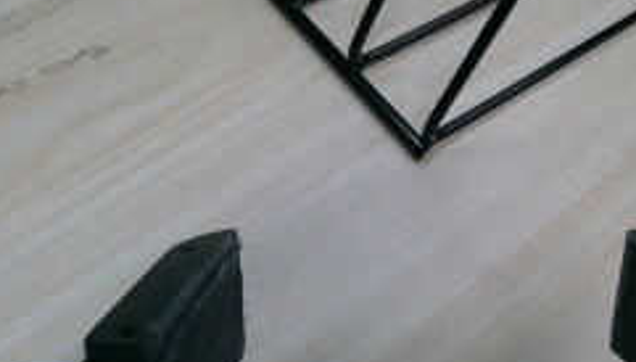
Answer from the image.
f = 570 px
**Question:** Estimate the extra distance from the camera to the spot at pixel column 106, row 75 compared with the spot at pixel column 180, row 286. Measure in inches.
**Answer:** 3.7 inches.

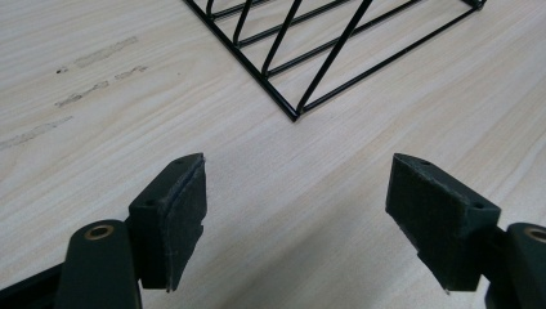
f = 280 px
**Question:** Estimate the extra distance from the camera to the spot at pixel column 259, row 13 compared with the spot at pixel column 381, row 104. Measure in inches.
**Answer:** 1.2 inches.

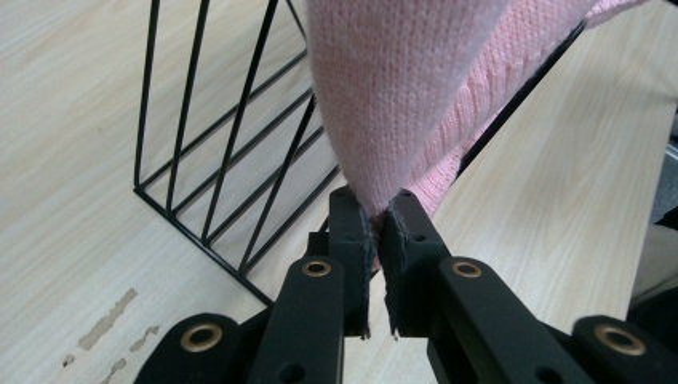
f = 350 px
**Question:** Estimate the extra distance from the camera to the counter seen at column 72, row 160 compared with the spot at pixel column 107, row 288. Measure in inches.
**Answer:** 1.3 inches.

